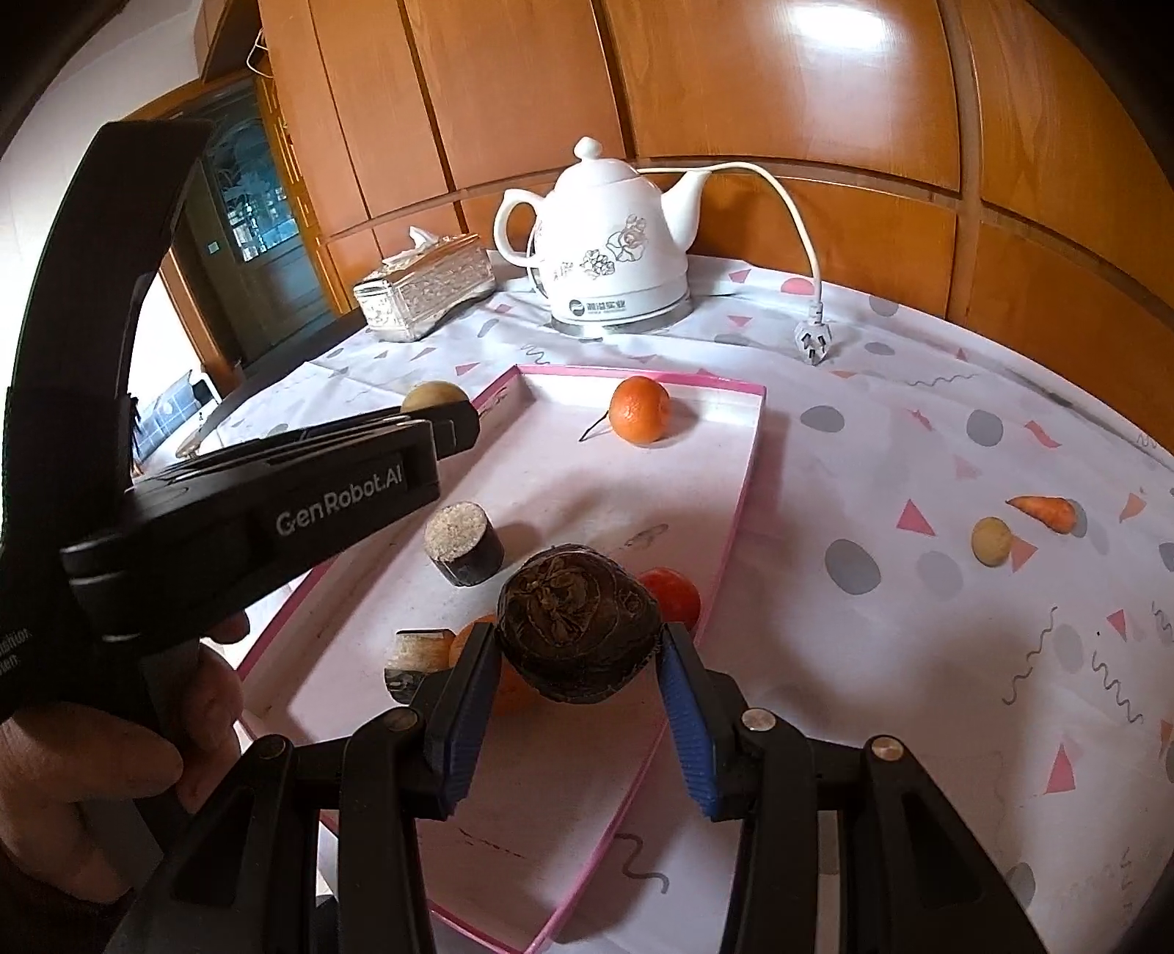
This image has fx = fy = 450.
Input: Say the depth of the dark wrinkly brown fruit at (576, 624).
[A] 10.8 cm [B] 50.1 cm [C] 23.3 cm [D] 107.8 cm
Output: A
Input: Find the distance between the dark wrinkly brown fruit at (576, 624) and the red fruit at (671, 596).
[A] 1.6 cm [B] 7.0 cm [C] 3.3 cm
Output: B
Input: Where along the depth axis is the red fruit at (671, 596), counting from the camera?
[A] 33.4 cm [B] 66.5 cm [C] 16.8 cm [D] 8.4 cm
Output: C
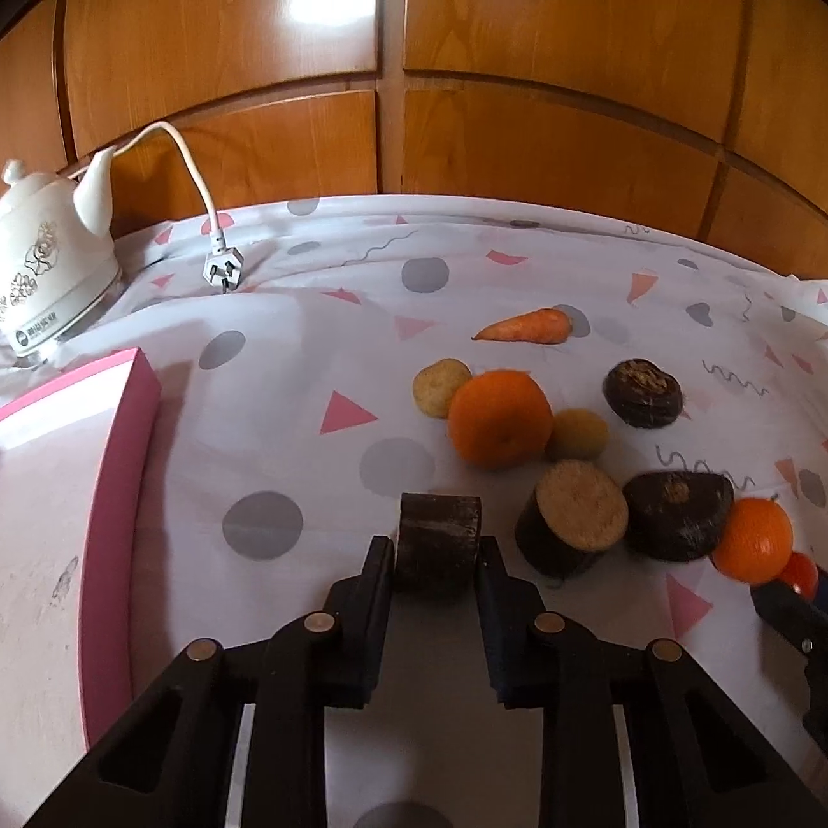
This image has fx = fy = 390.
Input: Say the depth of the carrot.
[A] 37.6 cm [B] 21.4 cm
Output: B
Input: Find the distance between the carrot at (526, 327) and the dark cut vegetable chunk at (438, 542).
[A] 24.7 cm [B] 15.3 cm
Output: B
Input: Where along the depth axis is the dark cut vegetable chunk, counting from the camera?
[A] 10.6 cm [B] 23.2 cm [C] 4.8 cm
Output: A
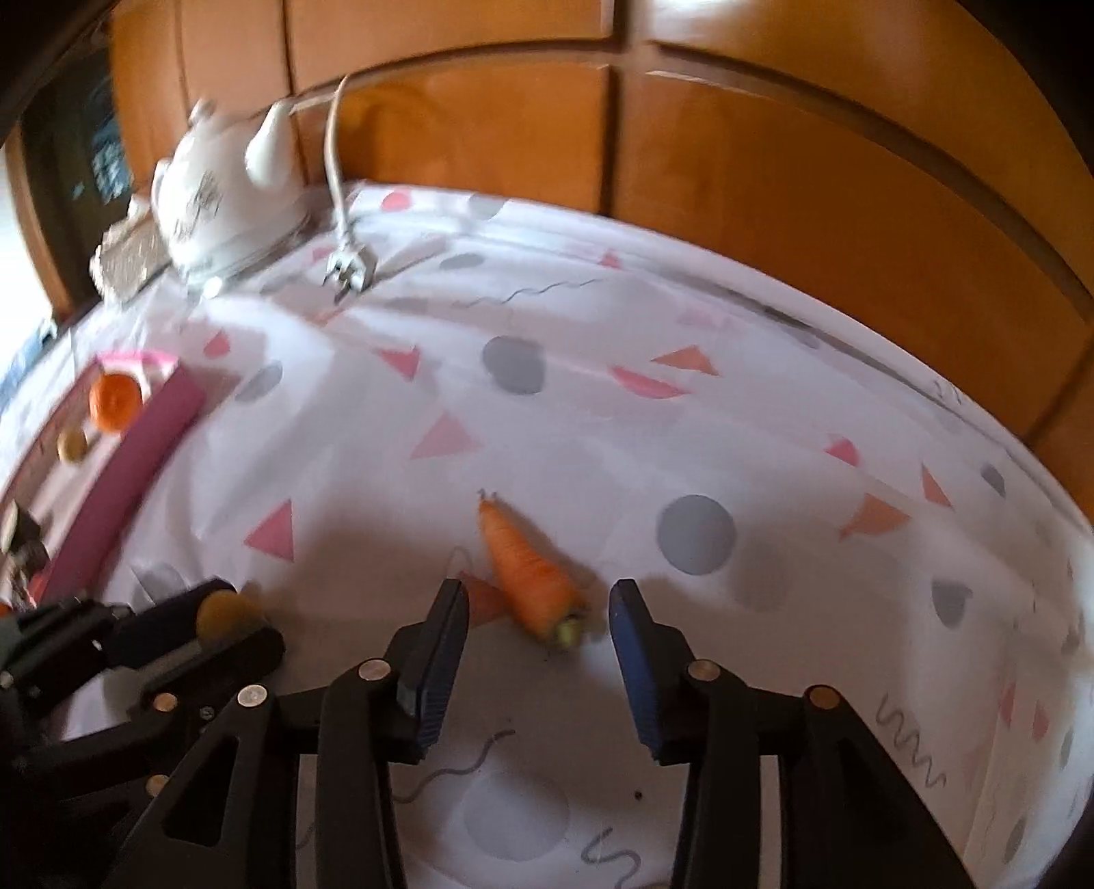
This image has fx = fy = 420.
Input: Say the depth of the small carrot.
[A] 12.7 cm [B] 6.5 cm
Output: A
